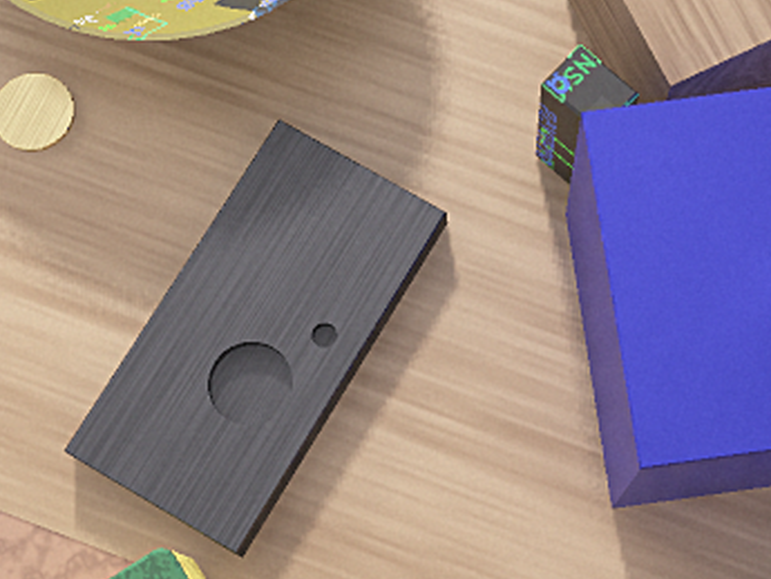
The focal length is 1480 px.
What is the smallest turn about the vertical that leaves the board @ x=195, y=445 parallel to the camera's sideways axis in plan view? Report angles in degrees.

59 degrees

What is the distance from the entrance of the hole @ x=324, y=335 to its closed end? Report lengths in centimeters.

0.4cm

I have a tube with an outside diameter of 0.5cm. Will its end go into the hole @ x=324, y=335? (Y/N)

Y

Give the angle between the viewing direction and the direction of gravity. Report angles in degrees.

15 degrees

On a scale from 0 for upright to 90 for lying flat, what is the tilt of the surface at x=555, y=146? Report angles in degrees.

0 degrees

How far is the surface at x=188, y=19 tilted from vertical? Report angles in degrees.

44 degrees

